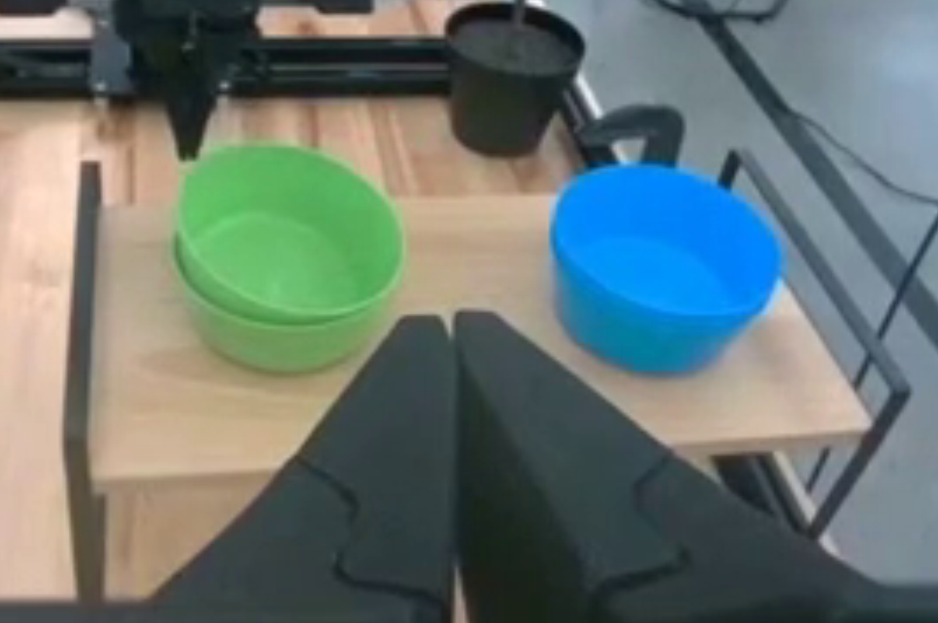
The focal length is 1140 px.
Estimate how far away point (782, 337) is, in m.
0.611
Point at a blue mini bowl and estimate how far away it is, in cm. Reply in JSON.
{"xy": [663, 260], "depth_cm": 62.7}
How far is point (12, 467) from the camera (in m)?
0.685
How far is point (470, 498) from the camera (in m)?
0.087
